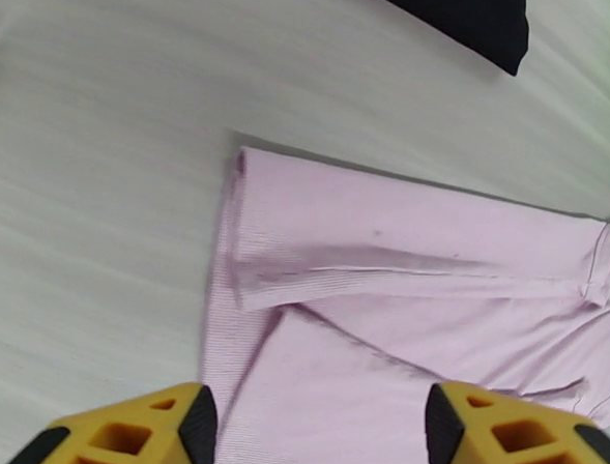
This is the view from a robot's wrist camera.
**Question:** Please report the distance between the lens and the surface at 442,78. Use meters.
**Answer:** ~0.30m

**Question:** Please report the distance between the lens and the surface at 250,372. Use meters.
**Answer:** ~0.25m

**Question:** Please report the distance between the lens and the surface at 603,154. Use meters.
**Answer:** ~0.38m

